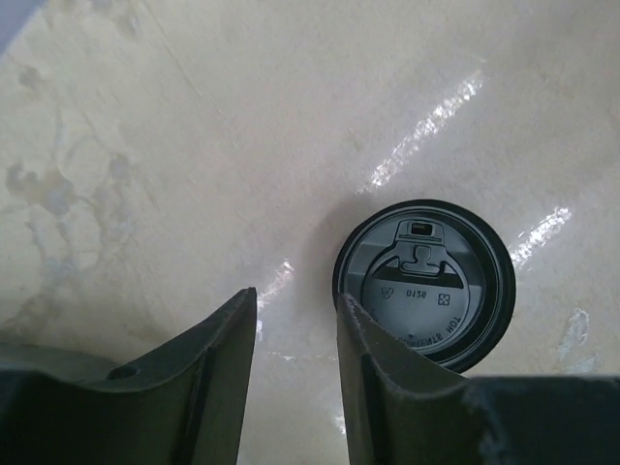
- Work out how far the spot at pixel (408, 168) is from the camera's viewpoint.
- 9 inches
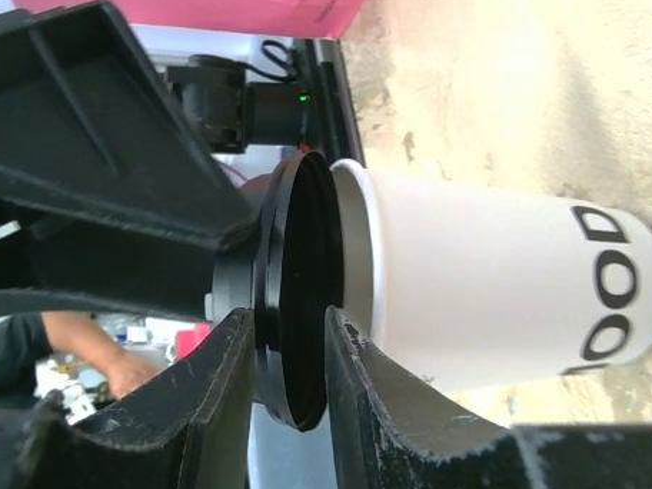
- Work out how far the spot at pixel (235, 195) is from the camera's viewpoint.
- 6 inches
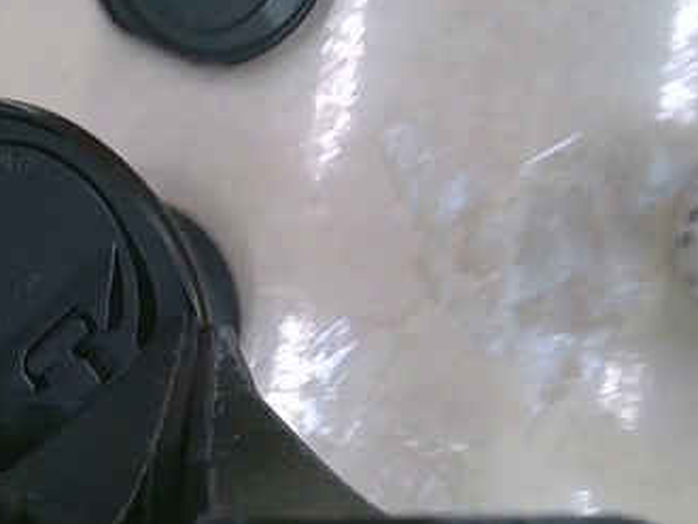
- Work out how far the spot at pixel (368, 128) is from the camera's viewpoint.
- 12 inches
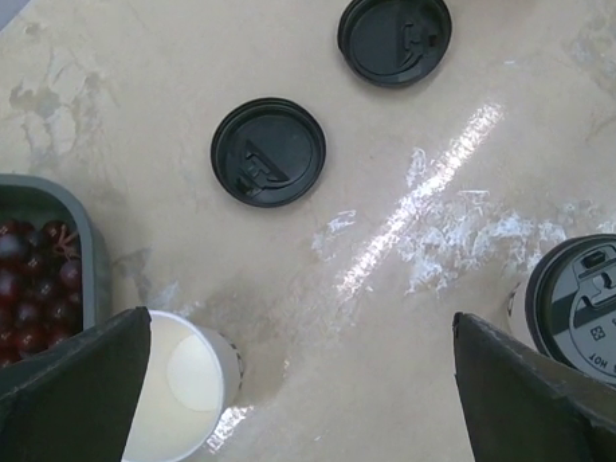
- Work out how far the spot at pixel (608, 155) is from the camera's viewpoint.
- 16 inches
